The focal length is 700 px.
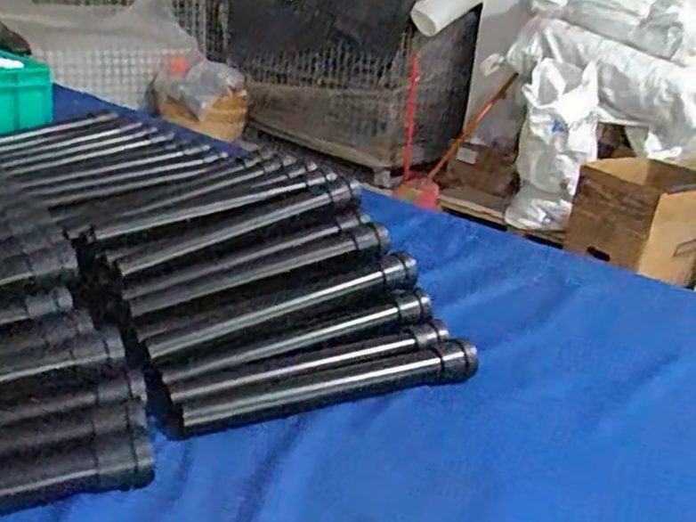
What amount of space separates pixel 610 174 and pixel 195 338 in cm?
185.6

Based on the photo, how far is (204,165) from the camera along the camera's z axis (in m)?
0.82

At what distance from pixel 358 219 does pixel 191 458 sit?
29.1 centimetres

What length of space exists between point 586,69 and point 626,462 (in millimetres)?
2125

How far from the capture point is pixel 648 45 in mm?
2632

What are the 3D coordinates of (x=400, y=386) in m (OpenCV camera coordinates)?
(0.043, 0.100, 0.566)

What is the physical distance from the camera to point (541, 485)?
0.49m

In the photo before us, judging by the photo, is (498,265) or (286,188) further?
(498,265)

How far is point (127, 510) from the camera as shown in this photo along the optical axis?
1.396 feet

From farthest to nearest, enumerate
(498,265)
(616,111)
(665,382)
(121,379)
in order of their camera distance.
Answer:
(616,111) > (498,265) > (665,382) > (121,379)

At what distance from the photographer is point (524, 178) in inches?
107.45

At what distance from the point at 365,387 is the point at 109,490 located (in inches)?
8.12

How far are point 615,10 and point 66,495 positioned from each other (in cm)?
267.1

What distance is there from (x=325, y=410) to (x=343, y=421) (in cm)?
1.7

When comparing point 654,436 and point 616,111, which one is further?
point 616,111

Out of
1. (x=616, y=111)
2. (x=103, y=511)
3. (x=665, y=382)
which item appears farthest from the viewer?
(x=616, y=111)

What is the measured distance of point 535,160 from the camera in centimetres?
262.2

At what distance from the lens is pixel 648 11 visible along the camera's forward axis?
101.34 inches

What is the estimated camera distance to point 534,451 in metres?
0.52

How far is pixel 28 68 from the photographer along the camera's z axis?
3.221 ft

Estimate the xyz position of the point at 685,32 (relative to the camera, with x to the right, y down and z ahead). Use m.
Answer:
(1.224, -0.827, 2.553)

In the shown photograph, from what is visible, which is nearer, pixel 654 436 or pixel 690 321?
pixel 654 436

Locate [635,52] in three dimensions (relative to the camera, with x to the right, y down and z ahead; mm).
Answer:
(1078, -784, 2648)
